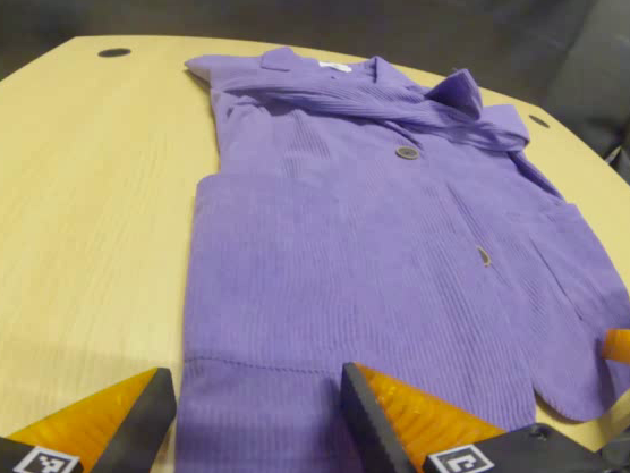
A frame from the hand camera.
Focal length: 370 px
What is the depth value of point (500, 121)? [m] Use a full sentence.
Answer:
In camera coordinates, point (500, 121) has a depth of 0.393 meters.
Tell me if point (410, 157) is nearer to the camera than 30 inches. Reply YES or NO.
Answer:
YES
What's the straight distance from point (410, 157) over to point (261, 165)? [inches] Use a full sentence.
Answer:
Between point (410, 157) and point (261, 165), the distance is 6.1 inches.
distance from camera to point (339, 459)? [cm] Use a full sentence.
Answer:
From where the picture was taken, point (339, 459) is about 12.7 centimeters away.
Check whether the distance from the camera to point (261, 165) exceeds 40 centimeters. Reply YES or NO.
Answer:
NO
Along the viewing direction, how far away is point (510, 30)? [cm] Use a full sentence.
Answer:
The z-distance from the camera to point (510, 30) is 64.1 centimeters.
